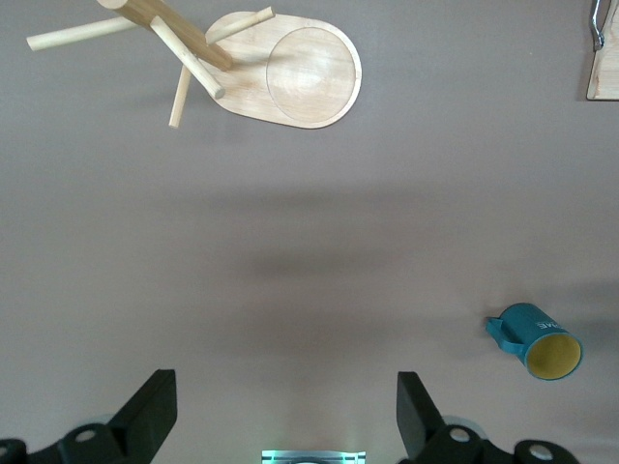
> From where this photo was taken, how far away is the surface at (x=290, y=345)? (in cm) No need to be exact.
63 centimetres
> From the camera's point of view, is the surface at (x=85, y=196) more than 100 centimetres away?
no
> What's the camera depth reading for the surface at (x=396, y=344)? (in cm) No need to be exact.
63 centimetres
